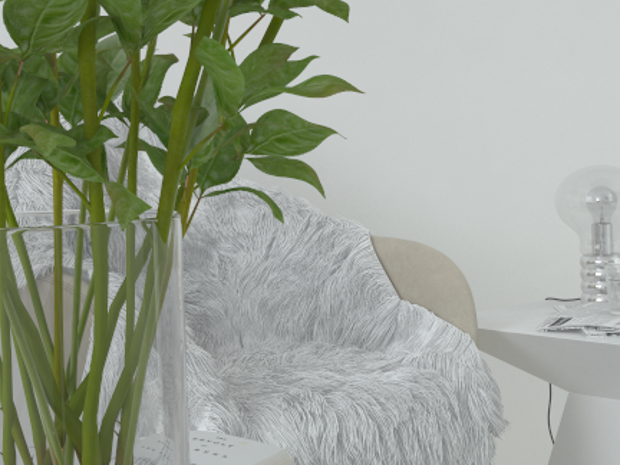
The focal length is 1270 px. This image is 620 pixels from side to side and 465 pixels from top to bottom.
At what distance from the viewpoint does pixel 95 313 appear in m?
0.59

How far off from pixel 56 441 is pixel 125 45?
0.59ft

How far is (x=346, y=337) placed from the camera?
2288 mm

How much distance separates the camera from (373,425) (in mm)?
1947

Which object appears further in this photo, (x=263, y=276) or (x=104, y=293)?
(x=263, y=276)

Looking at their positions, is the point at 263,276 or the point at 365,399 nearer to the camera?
the point at 365,399

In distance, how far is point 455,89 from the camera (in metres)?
3.19

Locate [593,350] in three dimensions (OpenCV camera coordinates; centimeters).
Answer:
(47, 20, 210)

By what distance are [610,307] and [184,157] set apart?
1.75 m

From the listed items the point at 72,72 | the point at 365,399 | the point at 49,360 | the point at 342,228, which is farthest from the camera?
the point at 342,228

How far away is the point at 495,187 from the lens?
127 inches

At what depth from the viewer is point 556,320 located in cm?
222

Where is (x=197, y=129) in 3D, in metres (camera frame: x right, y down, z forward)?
(-0.05, -0.05, 0.63)

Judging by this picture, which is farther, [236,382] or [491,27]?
[491,27]

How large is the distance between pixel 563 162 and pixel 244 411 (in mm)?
1634

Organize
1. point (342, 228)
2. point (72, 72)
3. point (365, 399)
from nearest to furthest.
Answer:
point (72, 72) < point (365, 399) < point (342, 228)

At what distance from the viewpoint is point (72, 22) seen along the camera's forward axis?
0.56m

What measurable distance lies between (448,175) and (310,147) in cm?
253

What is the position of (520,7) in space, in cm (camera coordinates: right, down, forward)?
(54, -58, 323)

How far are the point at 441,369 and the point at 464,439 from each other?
0.12 m

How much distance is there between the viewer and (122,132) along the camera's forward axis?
2449 mm

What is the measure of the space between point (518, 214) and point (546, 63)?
15.7 inches

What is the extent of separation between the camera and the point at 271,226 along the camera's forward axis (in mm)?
2464
